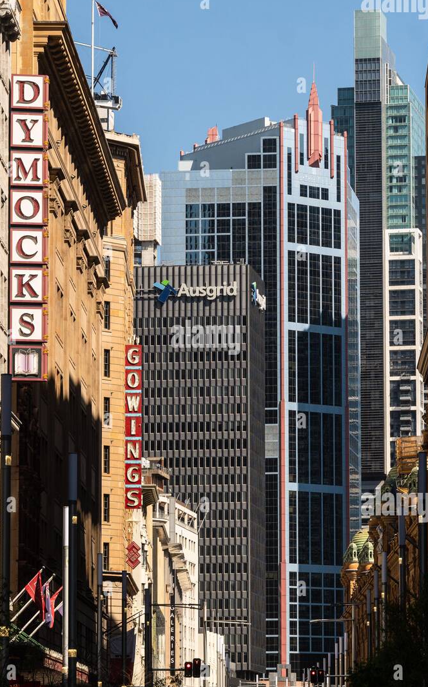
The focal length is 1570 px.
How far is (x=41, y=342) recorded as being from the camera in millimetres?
77403

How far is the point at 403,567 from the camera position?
7115 cm

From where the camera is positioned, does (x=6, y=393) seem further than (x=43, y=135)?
No

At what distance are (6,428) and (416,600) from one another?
1981 cm

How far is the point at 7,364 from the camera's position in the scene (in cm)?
7644

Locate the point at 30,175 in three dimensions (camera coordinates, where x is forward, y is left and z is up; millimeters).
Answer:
(78152, 9105, 8320)

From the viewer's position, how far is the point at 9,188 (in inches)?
3103

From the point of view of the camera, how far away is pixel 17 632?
52.4 m

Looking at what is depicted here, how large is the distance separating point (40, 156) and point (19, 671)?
26579 mm

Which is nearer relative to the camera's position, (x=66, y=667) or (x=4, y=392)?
(x=4, y=392)

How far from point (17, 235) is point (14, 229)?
31 cm

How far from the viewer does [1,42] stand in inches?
3125

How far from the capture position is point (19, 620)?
77.0 m

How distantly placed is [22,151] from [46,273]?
6.40m

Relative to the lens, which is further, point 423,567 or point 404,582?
point 404,582

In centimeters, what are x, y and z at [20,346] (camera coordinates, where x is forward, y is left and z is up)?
(7640, 939, -13)

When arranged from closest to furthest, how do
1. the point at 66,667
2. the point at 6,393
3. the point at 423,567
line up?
the point at 6,393 → the point at 423,567 → the point at 66,667

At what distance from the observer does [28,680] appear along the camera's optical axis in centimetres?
7677

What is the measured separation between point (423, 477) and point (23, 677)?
78.8 feet

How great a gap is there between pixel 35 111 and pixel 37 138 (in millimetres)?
1363

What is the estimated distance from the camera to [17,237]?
7660 centimetres

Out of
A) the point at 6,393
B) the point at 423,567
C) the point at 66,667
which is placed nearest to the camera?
the point at 6,393

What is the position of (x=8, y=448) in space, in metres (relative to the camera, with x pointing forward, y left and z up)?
(44.05, 5.78, -2.95)
